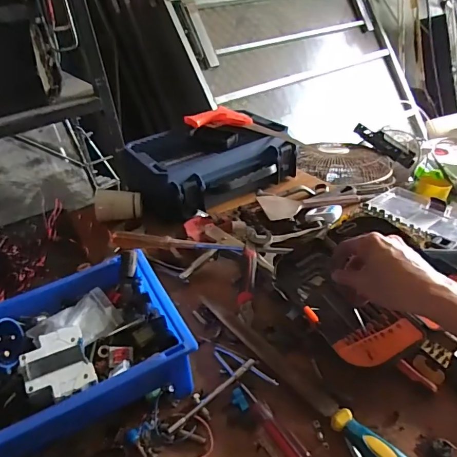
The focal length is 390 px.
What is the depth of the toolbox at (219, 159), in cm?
86.9
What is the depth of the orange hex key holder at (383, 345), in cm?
46.0
